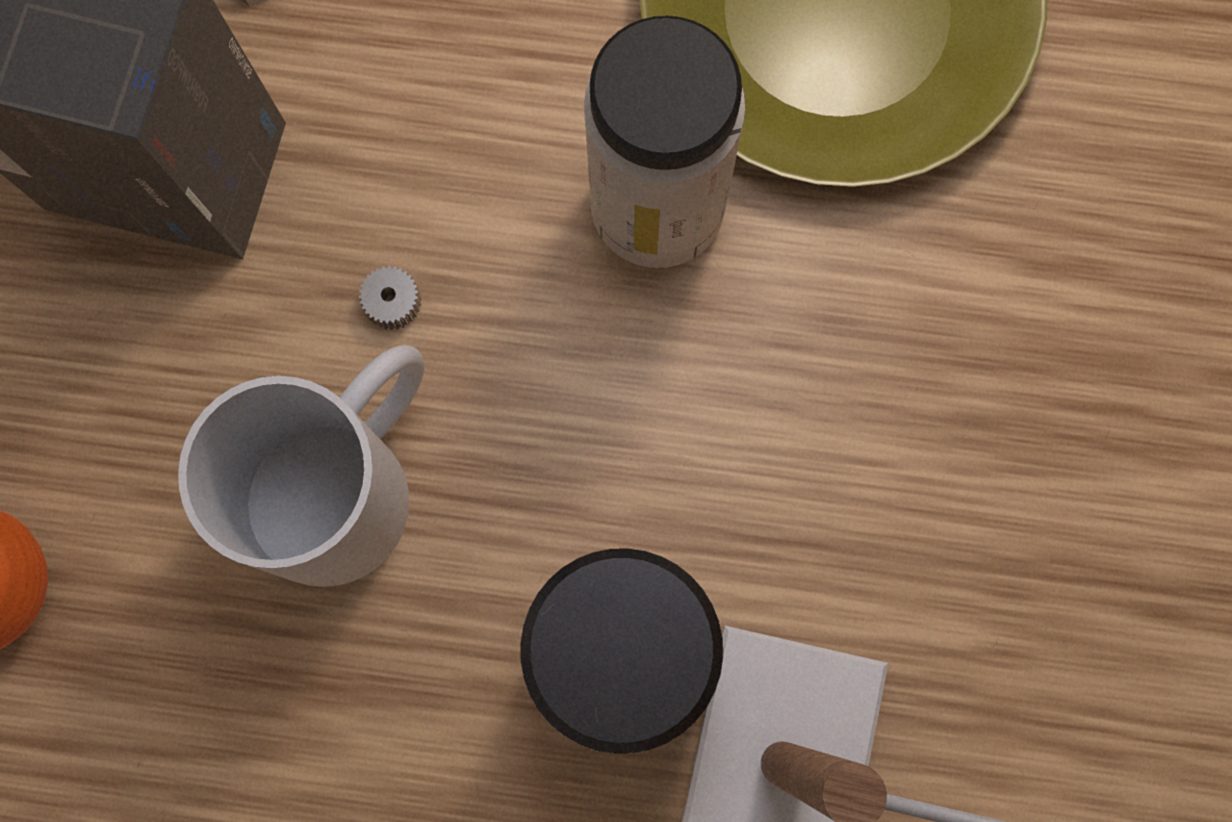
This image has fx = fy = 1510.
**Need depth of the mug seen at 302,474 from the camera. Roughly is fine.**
67 cm

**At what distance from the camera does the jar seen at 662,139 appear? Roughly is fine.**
55 cm

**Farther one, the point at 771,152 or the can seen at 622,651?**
The point at 771,152

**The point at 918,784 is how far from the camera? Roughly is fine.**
64 cm

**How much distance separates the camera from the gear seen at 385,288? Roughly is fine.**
67 cm

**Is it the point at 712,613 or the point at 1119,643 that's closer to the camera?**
The point at 712,613

